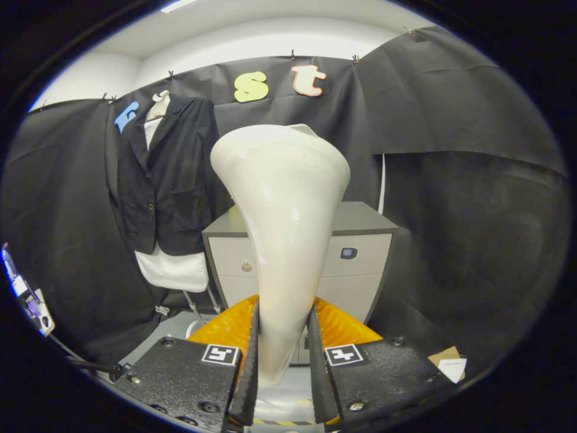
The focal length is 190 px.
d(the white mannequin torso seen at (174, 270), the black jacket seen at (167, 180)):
14.4 in
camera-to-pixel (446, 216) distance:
22.1 in
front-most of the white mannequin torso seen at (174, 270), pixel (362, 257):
pixel (362, 257)
